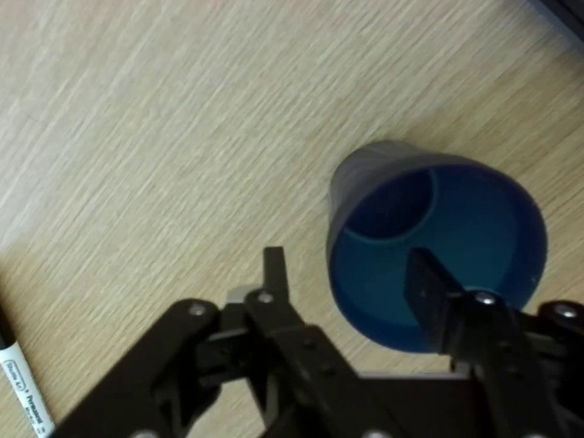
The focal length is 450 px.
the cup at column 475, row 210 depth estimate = 19.9 centimeters.
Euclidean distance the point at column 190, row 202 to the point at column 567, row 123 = 19.2 centimeters.
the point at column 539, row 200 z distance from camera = 24.1 centimeters.
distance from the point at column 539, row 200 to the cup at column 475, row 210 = 6.5 centimeters.
